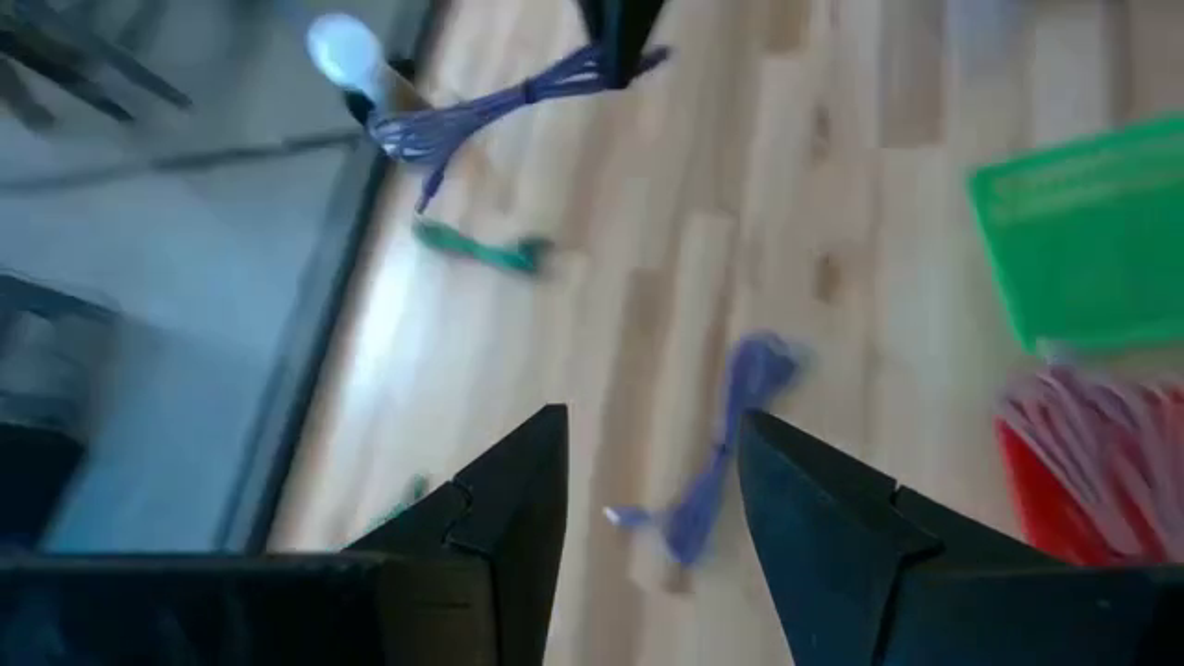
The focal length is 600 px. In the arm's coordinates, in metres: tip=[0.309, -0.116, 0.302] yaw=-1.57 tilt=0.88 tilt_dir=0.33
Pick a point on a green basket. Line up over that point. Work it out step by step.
Green basket: at (1079, 204)
Going straight down, the gripper lands at: (801, 581)
Gap right in the picture ≈ 0.194 m
Gap up in the picture ≈ 0.200 m
Picture right, in the arm's axes = (cos(yaw), sin(yaw)) = (cos(-1.57), sin(-1.57)) = (0.001, -1.000)
Picture up, in the arm's axes = (-sin(yaw), cos(yaw)) = (1.000, 0.001)
Move = gap right * picture right + gap up * picture up = 0.194 * (0.001, -1.000) + 0.200 * (1.000, 0.001) = (0.200, -0.194) m
Goal = tip + move = (0.309, -0.116) + (0.200, -0.194) = (0.509, -0.310) m
Distance to move = sqrt(0.200^2 + (-0.194)^2) = 0.279 m
Lined up before the move (within 0.02 m)? 0.279 >= 0.02, so no
